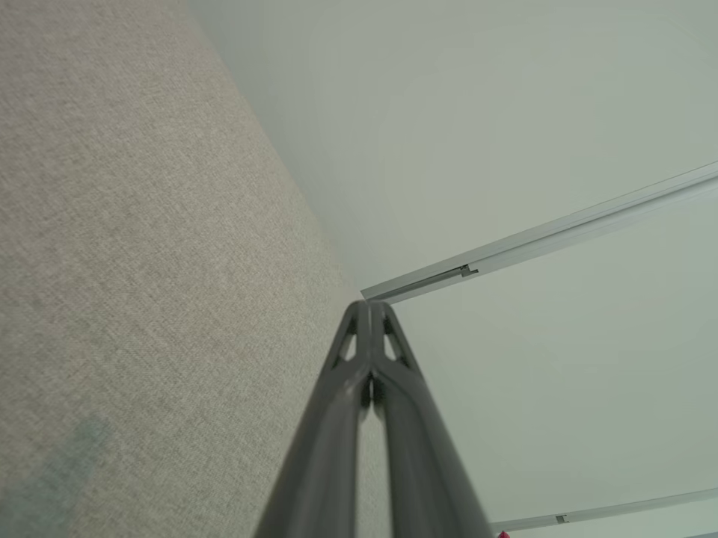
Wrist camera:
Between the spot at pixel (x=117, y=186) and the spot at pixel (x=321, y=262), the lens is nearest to the spot at pixel (x=117, y=186).
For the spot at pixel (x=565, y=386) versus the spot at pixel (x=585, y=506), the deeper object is the spot at pixel (x=585, y=506).
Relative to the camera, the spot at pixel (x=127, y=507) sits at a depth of 14.0 cm.
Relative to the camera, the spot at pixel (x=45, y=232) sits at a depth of 15.1 cm.
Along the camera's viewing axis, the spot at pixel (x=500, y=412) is 94.4 cm out.
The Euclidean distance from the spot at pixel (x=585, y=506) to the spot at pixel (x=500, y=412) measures 54.0 cm.
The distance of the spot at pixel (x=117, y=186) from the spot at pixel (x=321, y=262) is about 21.5 cm.
